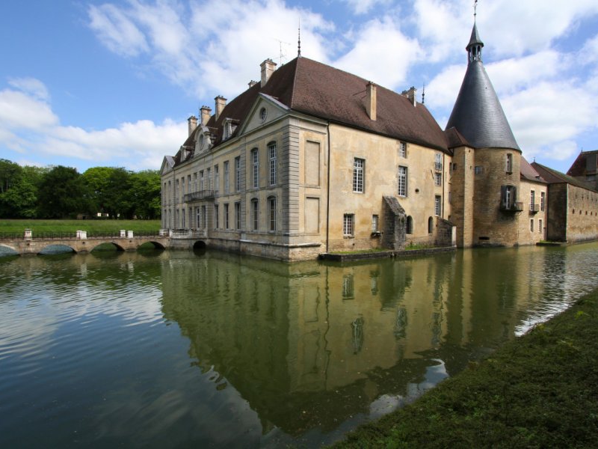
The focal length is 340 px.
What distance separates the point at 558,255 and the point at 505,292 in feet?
50.6

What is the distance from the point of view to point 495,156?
28.4 metres

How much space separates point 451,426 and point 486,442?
1.24ft

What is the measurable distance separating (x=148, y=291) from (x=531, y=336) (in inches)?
430

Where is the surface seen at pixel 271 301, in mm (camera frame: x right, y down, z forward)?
(-815, 2289, 10243)

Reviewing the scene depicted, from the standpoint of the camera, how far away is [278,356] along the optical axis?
20.2ft

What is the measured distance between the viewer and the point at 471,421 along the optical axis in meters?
3.34

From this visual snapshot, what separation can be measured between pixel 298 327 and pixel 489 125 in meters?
28.7

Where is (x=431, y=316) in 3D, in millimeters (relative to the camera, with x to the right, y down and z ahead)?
(3282, 2262, 8469)

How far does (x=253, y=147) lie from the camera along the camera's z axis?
73.7ft

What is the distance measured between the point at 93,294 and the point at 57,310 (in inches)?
79.5

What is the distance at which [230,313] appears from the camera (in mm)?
8946

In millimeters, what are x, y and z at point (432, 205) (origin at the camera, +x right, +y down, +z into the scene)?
(10533, -1512, 27030)

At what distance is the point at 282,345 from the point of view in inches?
264

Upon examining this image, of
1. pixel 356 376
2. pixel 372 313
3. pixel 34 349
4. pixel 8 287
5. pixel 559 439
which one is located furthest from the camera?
pixel 8 287

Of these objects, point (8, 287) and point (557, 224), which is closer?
point (8, 287)

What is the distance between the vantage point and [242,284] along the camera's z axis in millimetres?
12735

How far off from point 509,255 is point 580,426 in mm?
22793

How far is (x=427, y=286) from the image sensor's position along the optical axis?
12211 mm

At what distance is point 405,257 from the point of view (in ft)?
68.4

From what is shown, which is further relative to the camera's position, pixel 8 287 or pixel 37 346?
pixel 8 287

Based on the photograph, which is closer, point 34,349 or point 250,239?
point 34,349

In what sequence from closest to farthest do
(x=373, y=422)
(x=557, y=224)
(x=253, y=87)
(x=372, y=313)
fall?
(x=373, y=422) < (x=372, y=313) < (x=253, y=87) < (x=557, y=224)
